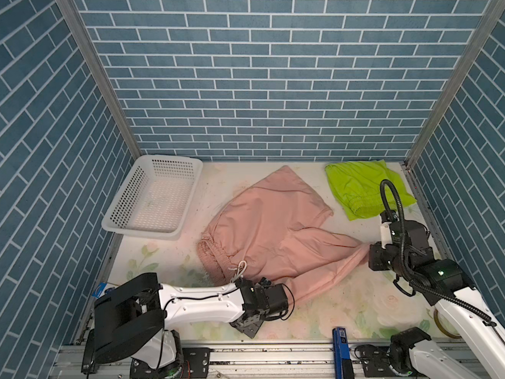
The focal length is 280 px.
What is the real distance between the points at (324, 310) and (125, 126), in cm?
98.9
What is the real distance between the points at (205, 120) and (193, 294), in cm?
78.4
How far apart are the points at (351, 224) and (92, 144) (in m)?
0.95
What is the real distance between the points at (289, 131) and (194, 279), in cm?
66.9
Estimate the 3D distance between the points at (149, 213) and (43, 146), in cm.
42.7
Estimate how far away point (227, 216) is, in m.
1.04
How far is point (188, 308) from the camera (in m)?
0.48
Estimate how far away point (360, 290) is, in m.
0.89
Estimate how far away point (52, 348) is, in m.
0.75
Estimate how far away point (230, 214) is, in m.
1.05
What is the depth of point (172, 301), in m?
0.46
